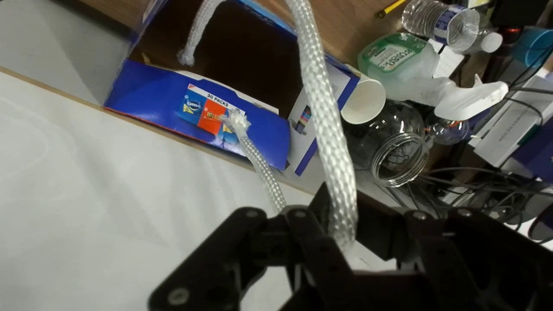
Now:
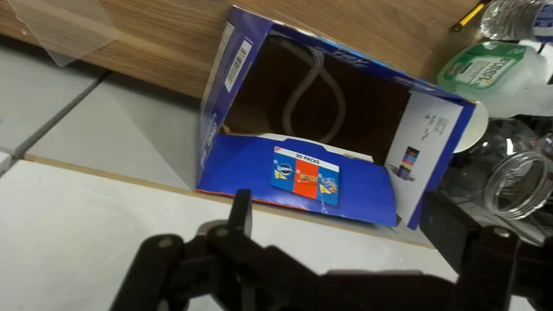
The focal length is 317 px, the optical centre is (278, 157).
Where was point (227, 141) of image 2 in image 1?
[143, 70]
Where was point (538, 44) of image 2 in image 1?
[438, 44]
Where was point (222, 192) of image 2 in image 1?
[129, 114]
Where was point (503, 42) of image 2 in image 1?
[415, 36]
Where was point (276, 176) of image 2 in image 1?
[184, 109]
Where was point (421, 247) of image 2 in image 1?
[305, 193]
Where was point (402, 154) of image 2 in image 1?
[301, 111]
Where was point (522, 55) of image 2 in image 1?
[421, 50]
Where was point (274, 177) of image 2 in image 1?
[181, 110]
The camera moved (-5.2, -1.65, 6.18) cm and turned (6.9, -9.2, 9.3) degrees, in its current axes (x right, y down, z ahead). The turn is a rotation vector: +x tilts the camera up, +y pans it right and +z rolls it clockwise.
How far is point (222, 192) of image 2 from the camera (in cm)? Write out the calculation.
In image 1: (129, 114)
Lens distortion: small
Corrected for the turn = (129, 114) rotated by (-6.9, 9.2, -9.3) degrees = (186, 173)
Shift in x = 186 − 222 = -36 px
Pixels from centre = 186 − 278 = -92 px
Depth = (focal length × move right − pixels from centre × move ahead) / shift = (317 × (-5.2) − (-92) × 6.18) / (-36) = (-1648.4 − (-568.56)) / (-36) = -1079.84 / (-36) = 30.0 cm
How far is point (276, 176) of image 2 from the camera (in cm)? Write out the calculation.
In image 1: (184, 109)
Lens distortion: small
Corrected for the turn = (184, 109) rotated by (-6.9, 9.2, -9.3) degrees = (235, 160)
Shift in x = 235 − 276 = -41 px
Pixels from centre = 235 − 278 = -43 px
Depth = (focal length × move right − pixels from centre × move ahead) / shift = (317 × (-5.2) − (-43) × 6.18) / (-41) = (-1648.4 − (-265.74)) / (-41) = -1382.66 / (-41) = 33.7 cm
